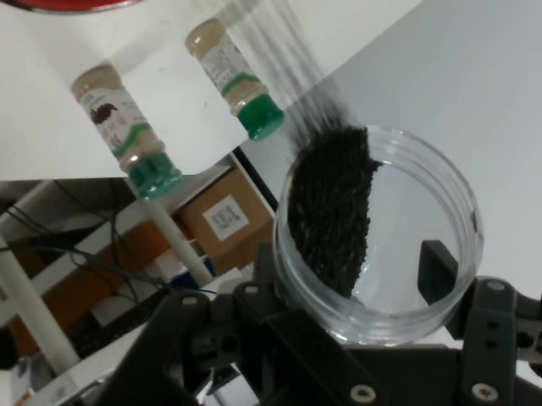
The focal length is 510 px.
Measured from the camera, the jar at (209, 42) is 0.421 meters away.
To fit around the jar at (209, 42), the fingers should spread 0.033 meters.
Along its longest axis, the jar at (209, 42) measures 0.104 meters.
